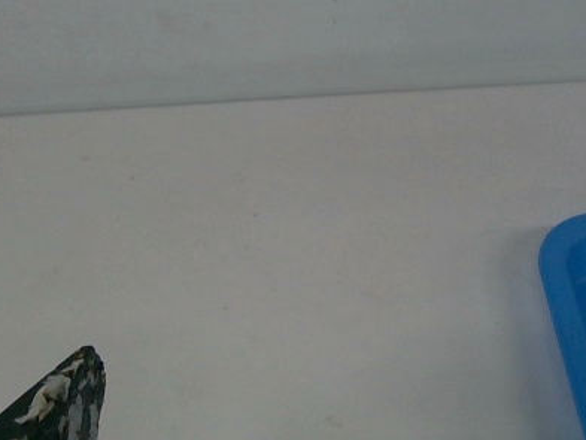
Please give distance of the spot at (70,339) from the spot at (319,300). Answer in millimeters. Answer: 144 mm.
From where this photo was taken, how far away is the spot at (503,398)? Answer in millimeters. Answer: 288 mm.
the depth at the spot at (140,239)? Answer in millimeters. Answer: 385 mm.
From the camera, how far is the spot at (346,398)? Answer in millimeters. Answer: 300 mm.
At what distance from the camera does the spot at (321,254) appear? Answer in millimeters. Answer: 360 mm.
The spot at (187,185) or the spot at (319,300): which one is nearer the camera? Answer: The spot at (319,300).
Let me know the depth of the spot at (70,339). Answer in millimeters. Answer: 343 mm.
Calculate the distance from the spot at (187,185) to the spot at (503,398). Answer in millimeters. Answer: 240 mm.
